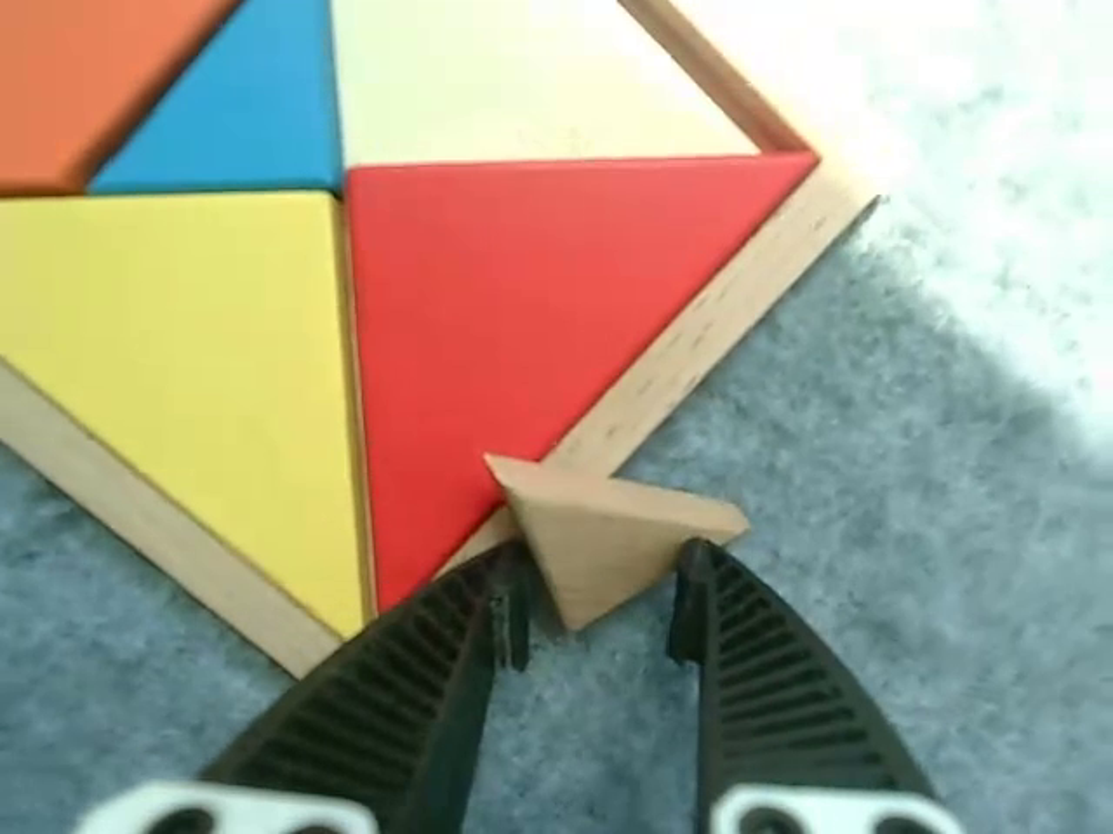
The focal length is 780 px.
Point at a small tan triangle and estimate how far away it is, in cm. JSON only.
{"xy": [609, 532], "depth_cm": 11.4}
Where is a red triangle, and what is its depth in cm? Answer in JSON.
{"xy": [522, 294], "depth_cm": 11.8}
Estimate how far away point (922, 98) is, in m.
0.12
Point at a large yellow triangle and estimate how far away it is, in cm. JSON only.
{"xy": [174, 350], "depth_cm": 11.5}
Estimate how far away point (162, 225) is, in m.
0.11
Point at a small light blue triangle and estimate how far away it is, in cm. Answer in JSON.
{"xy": [244, 115], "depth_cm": 11.2}
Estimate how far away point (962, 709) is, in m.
0.14
